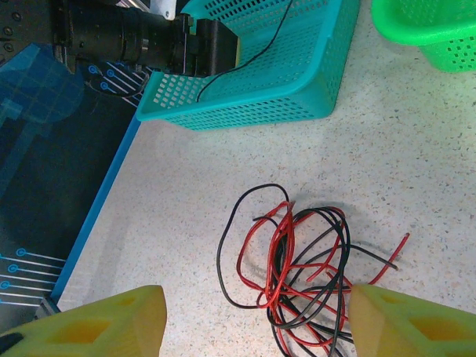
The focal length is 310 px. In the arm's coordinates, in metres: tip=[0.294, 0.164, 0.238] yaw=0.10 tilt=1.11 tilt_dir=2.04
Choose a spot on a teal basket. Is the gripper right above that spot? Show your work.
Teal basket: at (292, 83)
Going straight down, the gripper lands at: (418, 341)
Gap right in the picture ≈ -0.037 m
Gap up in the picture ≈ 0.227 m
Picture right, in the arm's axes = (cos(yaw), sin(yaw)) = (cos(0.10), sin(0.10)) = (0.995, 0.100)
Picture up, in the arm's axes = (-sin(yaw), cos(yaw)) = (-0.100, 0.995)
Move = gap right × picture right + gap up × picture up = -0.037 × (0.995, 0.100) + 0.227 × (-0.100, 0.995) = (-0.060, 0.222) m
Goal = tip + move = (0.294, 0.164) + (-0.060, 0.222) = (0.234, 0.386) m
Distance to move = √((-0.060)² + 0.222²) = 0.230 m
Lined up (within 0.02 m)? 0.230 ≥ 0.02, so no
